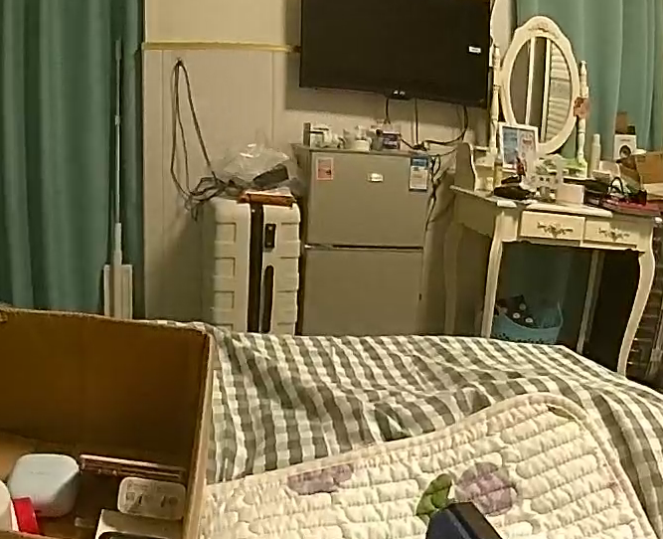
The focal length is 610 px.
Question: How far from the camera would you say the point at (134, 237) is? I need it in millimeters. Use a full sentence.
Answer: The camera is separated from the point at (134, 237) by 2082 millimeters.

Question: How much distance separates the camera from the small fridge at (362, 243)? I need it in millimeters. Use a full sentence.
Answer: Measured from the camera, the small fridge at (362, 243) is 1858 millimeters away.

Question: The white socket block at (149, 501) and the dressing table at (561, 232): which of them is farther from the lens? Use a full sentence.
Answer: Of the pair the white socket block at (149, 501) and the dressing table at (561, 232), the one farther out is the dressing table.

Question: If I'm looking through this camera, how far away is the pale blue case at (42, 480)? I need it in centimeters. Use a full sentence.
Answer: The pale blue case at (42, 480) has a depth from the camera of 32.5 centimeters.

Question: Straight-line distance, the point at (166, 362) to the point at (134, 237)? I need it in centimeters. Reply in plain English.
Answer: Straight-line distance, the point at (166, 362) to the point at (134, 237): 181.4 centimeters.

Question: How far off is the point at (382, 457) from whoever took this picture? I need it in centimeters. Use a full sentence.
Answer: Looking through the camera, the point at (382, 457) is about 40.5 centimeters away.

